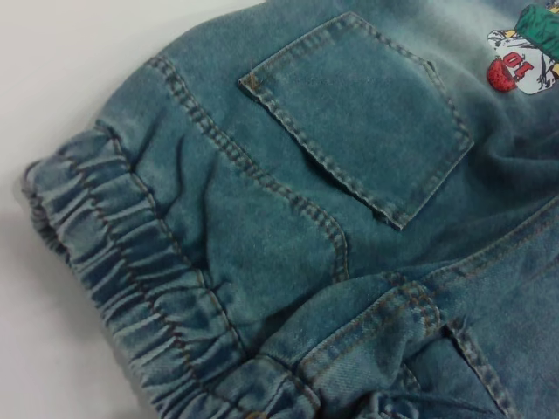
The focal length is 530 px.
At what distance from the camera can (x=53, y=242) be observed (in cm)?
23.3

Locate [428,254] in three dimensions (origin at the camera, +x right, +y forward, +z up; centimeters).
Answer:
(8.4, 29.1, -2.3)

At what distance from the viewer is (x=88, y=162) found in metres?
0.227

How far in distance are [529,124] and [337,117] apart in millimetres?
157

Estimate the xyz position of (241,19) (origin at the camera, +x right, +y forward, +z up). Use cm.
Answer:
(-1.9, 31.3, 11.3)

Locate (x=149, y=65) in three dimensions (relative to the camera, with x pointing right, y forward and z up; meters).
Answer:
(-0.062, 0.270, 0.074)

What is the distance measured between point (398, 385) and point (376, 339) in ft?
0.114

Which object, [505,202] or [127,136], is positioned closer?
[127,136]

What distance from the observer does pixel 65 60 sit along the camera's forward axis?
275 millimetres

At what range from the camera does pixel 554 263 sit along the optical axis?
0.324 metres

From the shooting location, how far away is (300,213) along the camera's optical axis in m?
0.262

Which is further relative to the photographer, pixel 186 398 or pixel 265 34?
pixel 265 34

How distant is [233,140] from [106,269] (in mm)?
97

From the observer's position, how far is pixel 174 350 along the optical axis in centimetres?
21.9

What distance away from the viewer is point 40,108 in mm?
259

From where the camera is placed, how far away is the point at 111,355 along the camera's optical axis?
0.227 m

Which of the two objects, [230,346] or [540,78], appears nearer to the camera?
[230,346]

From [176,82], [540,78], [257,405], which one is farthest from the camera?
[540,78]

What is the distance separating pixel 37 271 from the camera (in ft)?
0.758

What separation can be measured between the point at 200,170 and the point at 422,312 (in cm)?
12.4

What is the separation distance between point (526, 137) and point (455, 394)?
7.75 inches

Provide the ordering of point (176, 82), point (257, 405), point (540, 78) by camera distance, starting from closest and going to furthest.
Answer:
point (257, 405) → point (176, 82) → point (540, 78)

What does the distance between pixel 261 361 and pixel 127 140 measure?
11.4cm
